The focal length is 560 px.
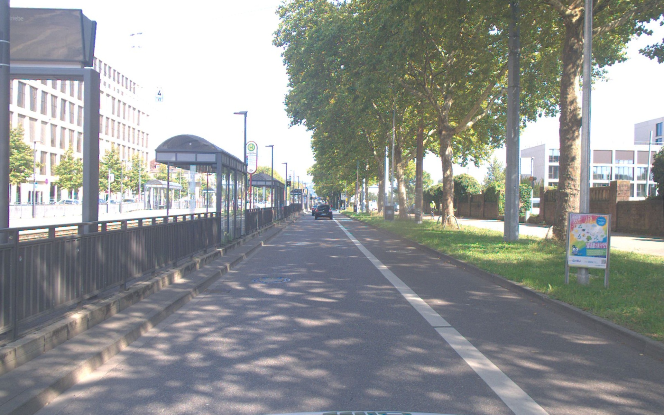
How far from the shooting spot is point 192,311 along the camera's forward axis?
26.9 ft

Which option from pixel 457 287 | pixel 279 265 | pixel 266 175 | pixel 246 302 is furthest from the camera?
pixel 266 175

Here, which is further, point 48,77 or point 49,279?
point 48,77

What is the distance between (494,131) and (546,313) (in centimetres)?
3138

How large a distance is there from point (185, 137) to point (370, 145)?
43.3 metres

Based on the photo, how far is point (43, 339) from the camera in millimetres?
5185

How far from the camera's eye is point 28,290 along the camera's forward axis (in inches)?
204

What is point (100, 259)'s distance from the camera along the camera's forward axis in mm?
6937

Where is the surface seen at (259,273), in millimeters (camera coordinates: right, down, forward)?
(-1777, 1489, 12656)

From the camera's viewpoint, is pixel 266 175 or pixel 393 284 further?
pixel 266 175

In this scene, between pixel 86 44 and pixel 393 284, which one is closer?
pixel 86 44

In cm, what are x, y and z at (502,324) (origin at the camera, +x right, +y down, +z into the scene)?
(210, 146, 710)

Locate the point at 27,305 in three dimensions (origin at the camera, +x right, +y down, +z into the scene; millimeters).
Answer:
(-2819, 875, 5070)

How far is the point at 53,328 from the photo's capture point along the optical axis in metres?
5.53

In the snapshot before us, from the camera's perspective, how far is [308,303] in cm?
872

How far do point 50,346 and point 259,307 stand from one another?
3473 millimetres

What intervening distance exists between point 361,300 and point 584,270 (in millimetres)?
3980

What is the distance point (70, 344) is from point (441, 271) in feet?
27.6

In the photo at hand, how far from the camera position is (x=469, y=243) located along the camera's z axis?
18.8m

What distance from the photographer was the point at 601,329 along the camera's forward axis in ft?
22.3

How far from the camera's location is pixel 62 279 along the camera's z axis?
19.2 ft

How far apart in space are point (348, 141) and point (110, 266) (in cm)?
4180

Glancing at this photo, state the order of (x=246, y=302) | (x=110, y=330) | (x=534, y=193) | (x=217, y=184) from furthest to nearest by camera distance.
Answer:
(x=534, y=193)
(x=217, y=184)
(x=246, y=302)
(x=110, y=330)
